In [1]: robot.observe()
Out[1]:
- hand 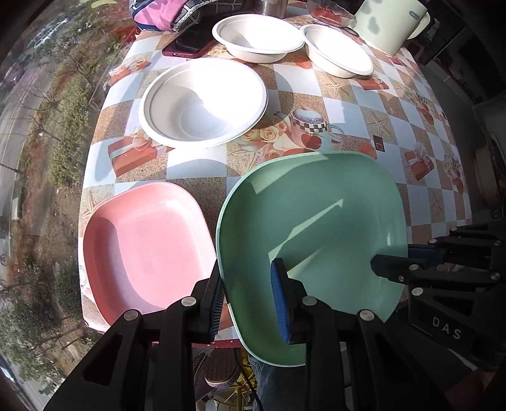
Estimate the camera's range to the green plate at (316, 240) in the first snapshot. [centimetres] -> 12.9
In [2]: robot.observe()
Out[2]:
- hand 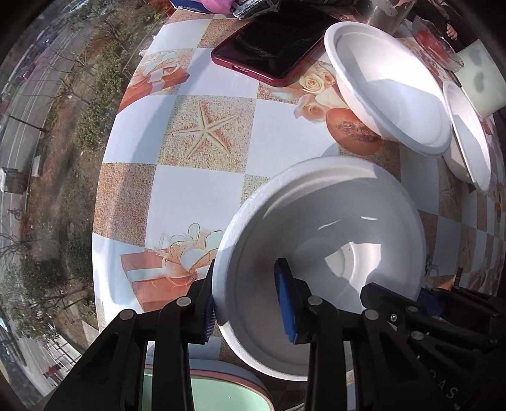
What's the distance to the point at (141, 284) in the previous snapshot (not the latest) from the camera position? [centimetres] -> 16.7
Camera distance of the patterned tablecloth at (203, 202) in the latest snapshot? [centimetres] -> 12.7
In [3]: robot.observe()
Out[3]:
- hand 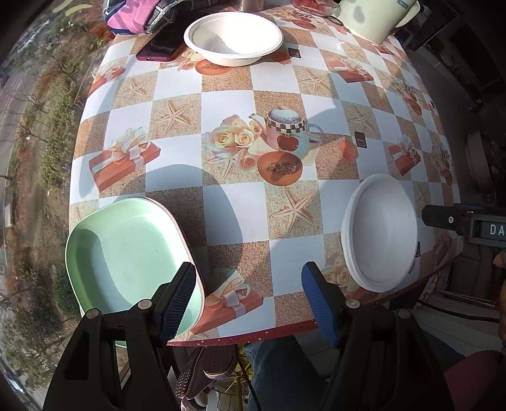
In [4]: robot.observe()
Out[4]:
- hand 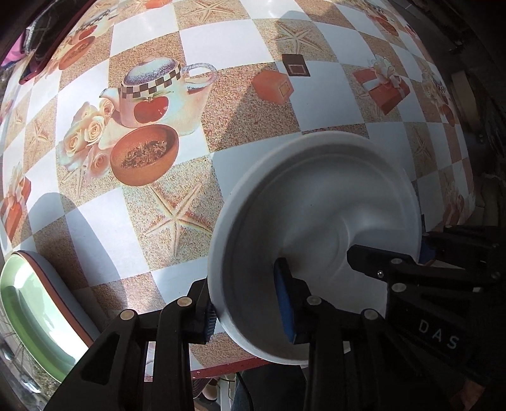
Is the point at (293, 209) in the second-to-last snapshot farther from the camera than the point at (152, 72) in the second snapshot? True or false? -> True
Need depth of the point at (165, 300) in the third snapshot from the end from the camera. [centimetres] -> 12.6
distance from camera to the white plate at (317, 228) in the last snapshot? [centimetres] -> 12.2
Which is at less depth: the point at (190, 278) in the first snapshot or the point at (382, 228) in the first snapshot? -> point at (382, 228) in the first snapshot
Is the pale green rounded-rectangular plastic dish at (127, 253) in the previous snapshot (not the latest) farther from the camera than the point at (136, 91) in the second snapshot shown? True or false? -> True
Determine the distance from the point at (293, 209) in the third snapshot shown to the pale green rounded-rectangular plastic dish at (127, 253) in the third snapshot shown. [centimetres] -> 18.5
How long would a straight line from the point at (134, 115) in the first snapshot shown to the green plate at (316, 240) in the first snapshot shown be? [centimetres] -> 25.1
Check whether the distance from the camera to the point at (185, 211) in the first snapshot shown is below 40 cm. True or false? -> True
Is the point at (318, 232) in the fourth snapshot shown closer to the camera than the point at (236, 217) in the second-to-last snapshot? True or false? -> True
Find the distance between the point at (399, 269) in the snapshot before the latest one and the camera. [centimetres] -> 19.6
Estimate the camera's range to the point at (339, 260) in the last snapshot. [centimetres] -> 12.8
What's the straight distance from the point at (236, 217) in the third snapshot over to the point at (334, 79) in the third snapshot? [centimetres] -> 26.1
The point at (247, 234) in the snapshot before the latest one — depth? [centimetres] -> 20.1
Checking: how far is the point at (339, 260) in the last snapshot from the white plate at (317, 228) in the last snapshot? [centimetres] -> 3.3
